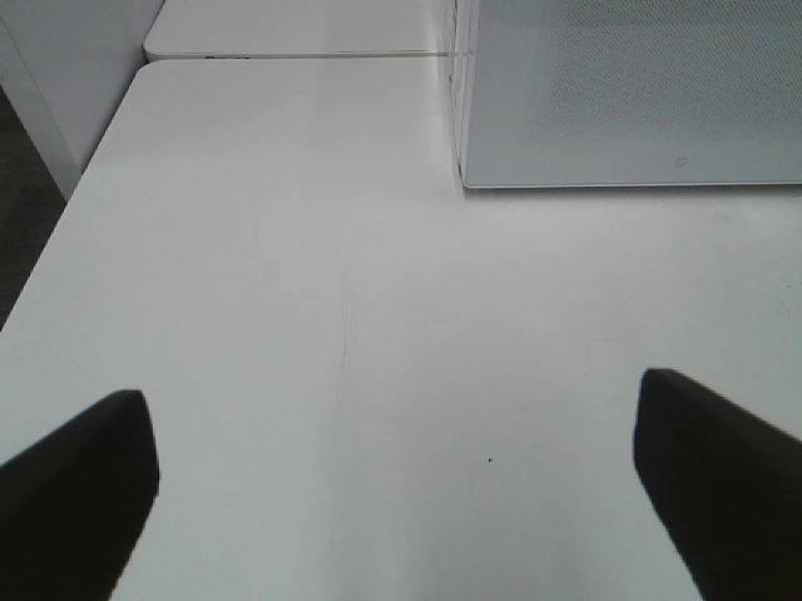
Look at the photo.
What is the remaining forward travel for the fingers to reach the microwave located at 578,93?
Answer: The gripper's remaining advance to be level with the microwave located at 578,93 is 14.2 inches.
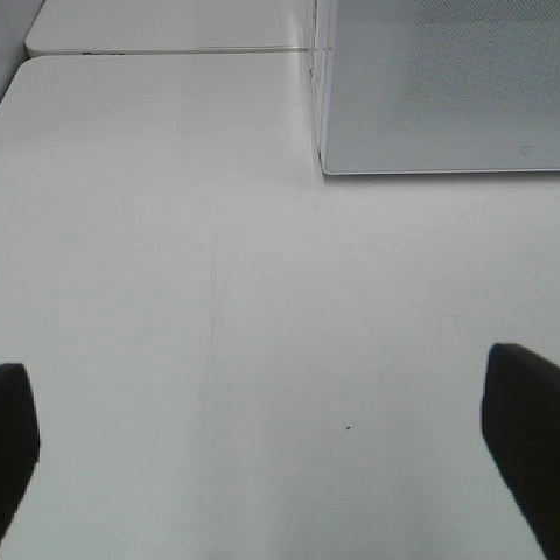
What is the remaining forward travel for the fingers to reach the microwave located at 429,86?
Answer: The gripper's remaining advance to be level with the microwave located at 429,86 is 13.7 inches.
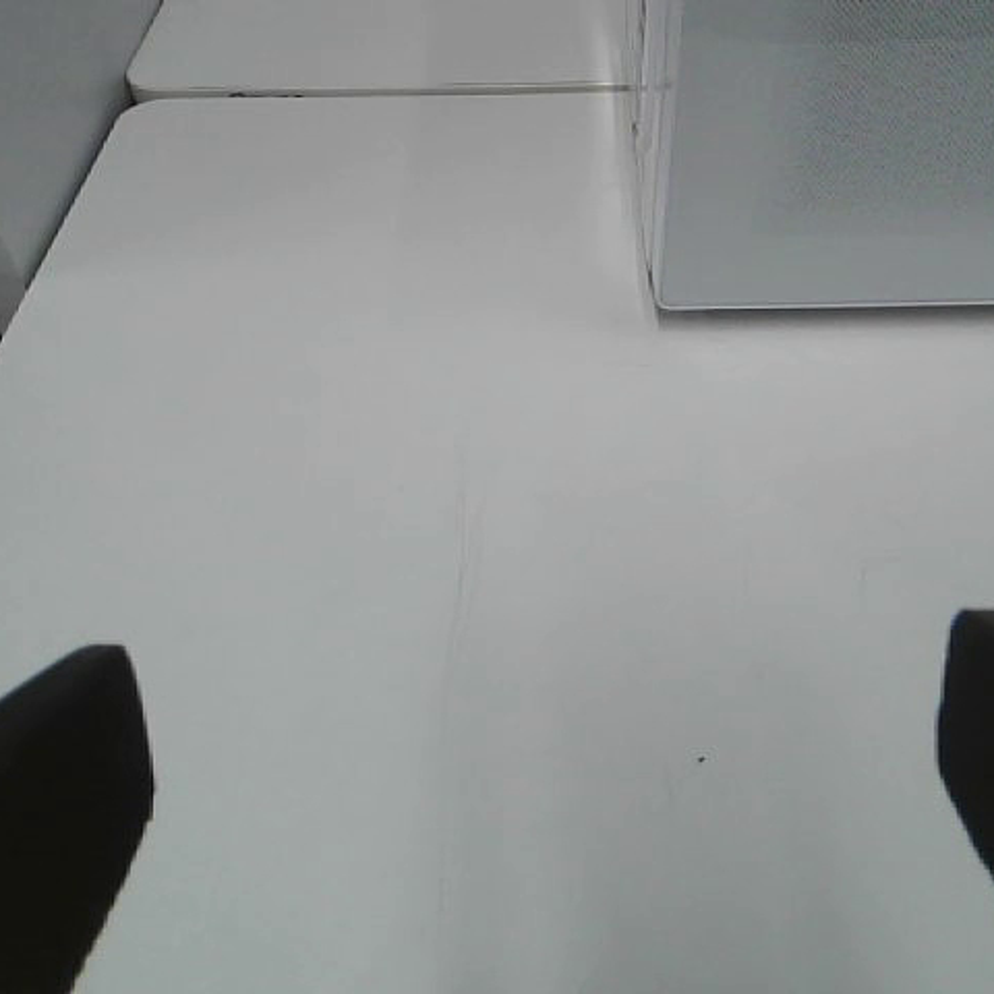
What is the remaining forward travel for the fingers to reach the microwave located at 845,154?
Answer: The gripper's remaining advance to be level with the microwave located at 845,154 is 13.7 inches.
